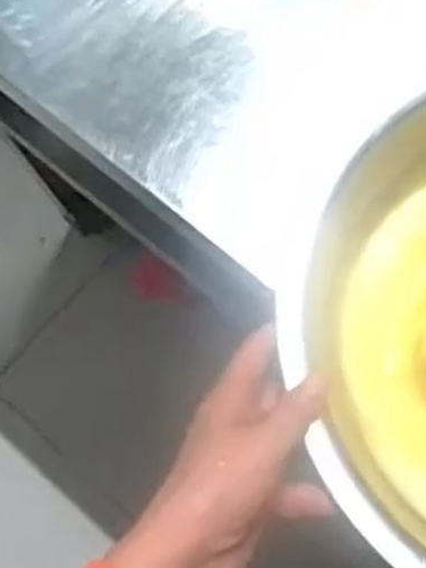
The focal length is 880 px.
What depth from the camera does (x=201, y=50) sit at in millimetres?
671

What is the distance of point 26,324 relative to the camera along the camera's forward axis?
4.741 feet

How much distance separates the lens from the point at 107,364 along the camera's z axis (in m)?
1.455

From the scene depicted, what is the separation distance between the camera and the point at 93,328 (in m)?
1.457

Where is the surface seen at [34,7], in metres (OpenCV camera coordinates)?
(-0.141, -0.219, 0.690)

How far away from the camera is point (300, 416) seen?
45.9 centimetres

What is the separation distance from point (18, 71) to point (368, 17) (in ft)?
0.913

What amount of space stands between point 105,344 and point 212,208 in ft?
2.797

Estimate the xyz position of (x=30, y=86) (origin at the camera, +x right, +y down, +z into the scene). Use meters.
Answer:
(-0.141, -0.154, 0.685)

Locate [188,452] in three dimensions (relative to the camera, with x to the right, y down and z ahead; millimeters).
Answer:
(-11, 82, 448)

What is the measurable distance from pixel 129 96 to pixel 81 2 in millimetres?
92

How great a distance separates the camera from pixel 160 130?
0.656 meters

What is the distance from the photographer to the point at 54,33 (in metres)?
0.689

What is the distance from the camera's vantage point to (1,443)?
143.4 cm

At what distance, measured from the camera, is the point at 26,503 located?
1.436m
